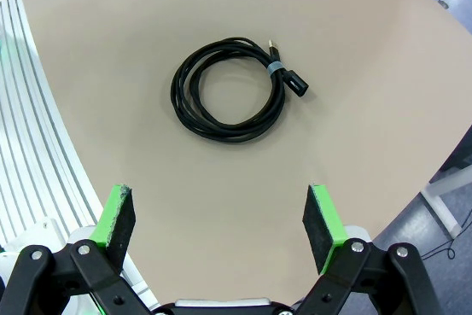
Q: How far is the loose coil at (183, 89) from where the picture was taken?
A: Estimated at 37.2 centimetres.
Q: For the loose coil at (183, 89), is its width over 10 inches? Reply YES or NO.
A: NO.
